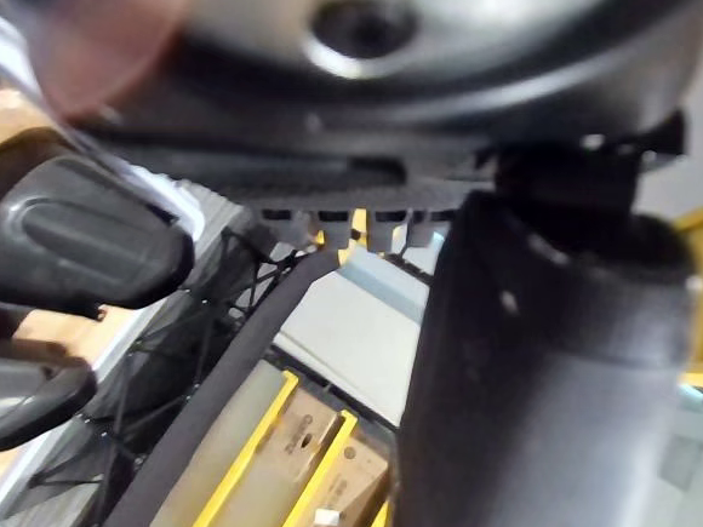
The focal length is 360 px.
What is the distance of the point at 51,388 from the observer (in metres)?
0.429

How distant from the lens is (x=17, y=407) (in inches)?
15.57

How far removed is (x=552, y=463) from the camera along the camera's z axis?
0.047 meters

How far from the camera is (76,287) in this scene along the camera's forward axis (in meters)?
0.401

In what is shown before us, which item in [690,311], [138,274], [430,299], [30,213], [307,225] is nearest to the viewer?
[690,311]

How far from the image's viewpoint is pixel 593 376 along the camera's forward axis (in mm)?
43

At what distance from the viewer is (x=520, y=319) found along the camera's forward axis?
0.155ft

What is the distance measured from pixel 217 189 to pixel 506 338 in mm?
56

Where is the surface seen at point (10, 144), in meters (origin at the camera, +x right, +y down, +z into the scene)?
(-0.264, -0.092, 0.289)

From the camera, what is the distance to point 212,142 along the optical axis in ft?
0.178

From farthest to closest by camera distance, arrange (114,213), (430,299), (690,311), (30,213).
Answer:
(114,213) > (30,213) > (430,299) > (690,311)

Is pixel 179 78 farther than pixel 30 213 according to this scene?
No

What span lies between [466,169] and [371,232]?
0.051 metres

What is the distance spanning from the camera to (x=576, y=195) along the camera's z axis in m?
0.049

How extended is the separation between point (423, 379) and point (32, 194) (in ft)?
1.246

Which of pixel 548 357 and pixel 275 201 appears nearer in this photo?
pixel 548 357

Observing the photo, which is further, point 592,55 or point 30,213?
point 30,213

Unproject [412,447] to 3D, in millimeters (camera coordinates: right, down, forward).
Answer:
(11, 33, 64)

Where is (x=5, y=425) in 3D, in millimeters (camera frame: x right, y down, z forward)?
(-379, 178, 394)

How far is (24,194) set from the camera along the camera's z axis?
30.4 centimetres

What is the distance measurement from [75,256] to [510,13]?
1.481ft

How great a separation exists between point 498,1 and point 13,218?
39.5 cm
